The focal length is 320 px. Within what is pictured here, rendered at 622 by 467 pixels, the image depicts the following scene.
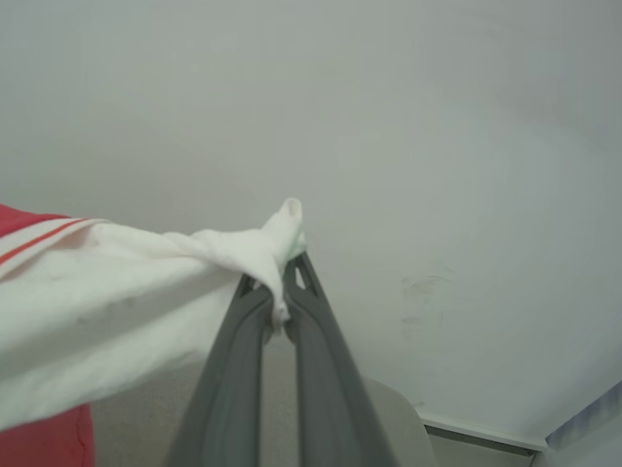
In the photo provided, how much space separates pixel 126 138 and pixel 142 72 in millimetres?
116

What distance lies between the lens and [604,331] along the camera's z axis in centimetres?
68.7

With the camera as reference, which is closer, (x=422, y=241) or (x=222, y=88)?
(x=222, y=88)

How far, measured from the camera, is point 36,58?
1.476 ft

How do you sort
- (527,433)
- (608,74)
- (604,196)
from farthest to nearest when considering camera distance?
(527,433) → (604,196) → (608,74)

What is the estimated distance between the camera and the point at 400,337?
710mm

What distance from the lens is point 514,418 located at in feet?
2.729

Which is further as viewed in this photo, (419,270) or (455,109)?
(419,270)

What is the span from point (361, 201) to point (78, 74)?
51.5 centimetres

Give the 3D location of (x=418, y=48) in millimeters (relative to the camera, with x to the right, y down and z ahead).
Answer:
(148, -257, 448)

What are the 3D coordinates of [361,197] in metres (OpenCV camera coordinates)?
(0.086, -0.063, 0.558)

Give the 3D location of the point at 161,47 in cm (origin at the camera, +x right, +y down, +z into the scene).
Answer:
(-22.6, -28.2, 44.7)

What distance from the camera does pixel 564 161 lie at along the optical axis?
52.2cm

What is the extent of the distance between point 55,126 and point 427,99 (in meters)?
0.623

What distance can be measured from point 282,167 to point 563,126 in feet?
1.397

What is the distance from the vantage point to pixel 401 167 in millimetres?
532

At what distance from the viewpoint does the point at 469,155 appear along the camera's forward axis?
0.522 metres

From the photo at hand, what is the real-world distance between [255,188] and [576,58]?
1.625 ft

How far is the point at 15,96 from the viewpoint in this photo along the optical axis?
0.478 meters

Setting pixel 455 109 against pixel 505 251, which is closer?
pixel 455 109

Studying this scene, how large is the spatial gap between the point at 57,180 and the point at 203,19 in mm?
410

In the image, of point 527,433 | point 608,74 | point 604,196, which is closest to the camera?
point 608,74

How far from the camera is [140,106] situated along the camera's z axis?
1.599 ft
